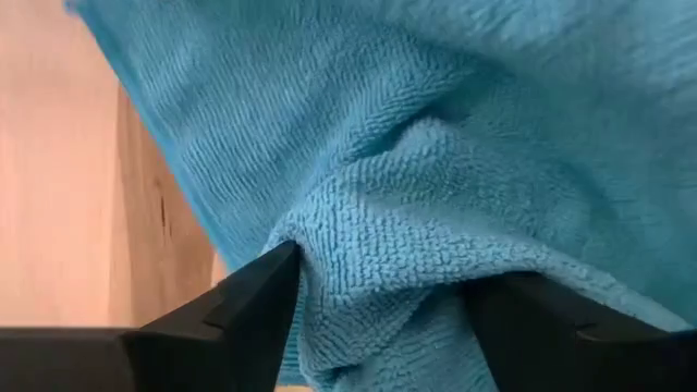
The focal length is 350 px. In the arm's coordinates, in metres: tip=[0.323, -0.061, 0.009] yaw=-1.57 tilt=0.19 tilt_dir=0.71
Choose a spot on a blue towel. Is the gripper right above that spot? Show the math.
Blue towel: at (381, 256)
Spot straight below the gripper: (383, 260)
Offset right in the picture ≈ 0.000 m
Offset up in the picture ≈ 0.011 m
Picture right, in the arm's axes = (cos(yaw), sin(yaw)) = (cos(-1.57), sin(-1.57)) = (0.001, -1.000)
Picture up, in the arm's axes = (-sin(yaw), cos(yaw)) = (1.000, 0.001)
Move = offset right × picture right + offset up × picture up = 0.000 × (0.001, -1.000) + 0.011 × (1.000, 0.001) = (0.011, 0.000) m
Goal = tip + move = (0.323, -0.061) + (0.011, 0.000) = (0.334, -0.061) m
Distance to move = √(0.011² + 0.000²) = 0.011 m
Lined up (within 0.02 m)? 0.011 < 0.02, so yes
